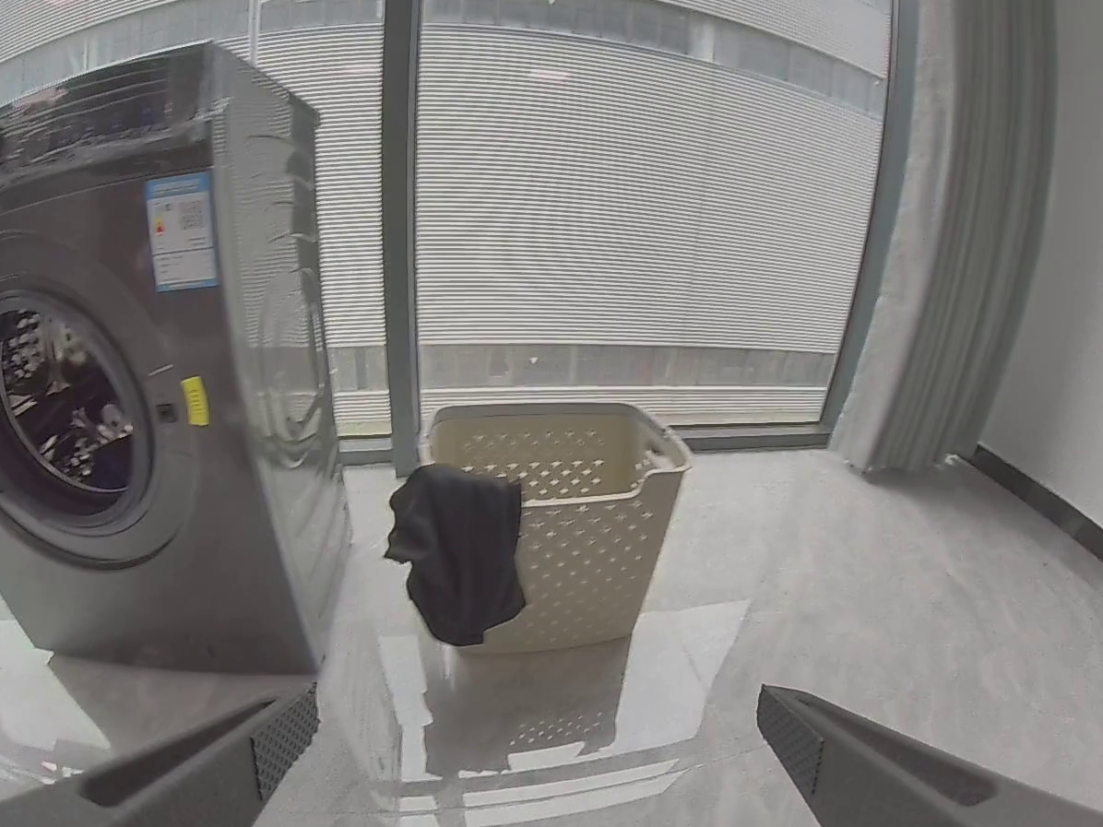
- Suppose the left side of the image were blacked out. Would the washing machine seen at (102, 256) be hidden?
- yes
- From the viewpoint of someone looking back toward the camera, is the washing machine seen at (102, 256) on their left or right?
- right
